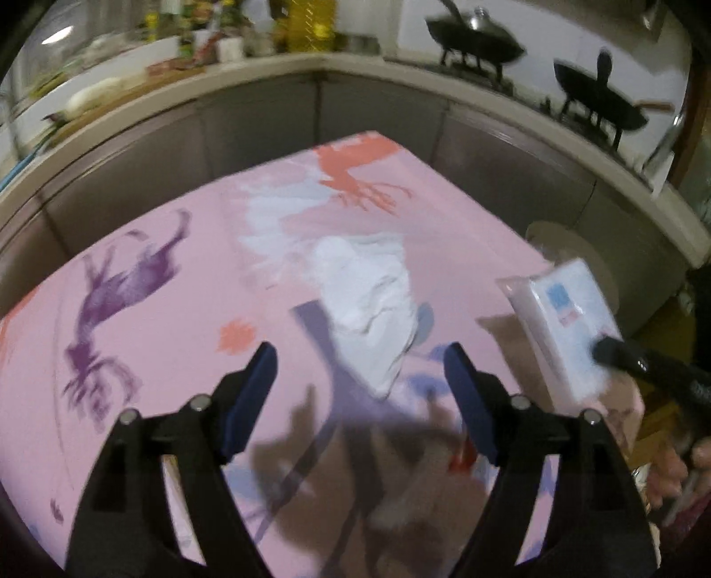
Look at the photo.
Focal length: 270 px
Question: How big is the depth gap between the spot at (437, 197) and the crumpled white tissue near (369, 307) (centimeters)?
Answer: 10.6 centimetres.

Question: If I'm looking through this camera, how far away is the spot at (317, 237) (centimeters)?
Answer: 26.3 centimetres.

Question: Need to know how much deeper the spot at (214, 196) is than the spot at (132, 345). [centimeters]
Answer: 12.5 centimetres.

Question: Give me the range from the camera to the spot at (402, 411). [centimeters]
Answer: 17.2 centimetres.

Question: Give me the range from the camera to the spot at (233, 194). [centimeters]
Answer: 29.7 centimetres.

Question: depth of the spot at (211, 407)
[centimeters]
Answer: 7.0 centimetres.

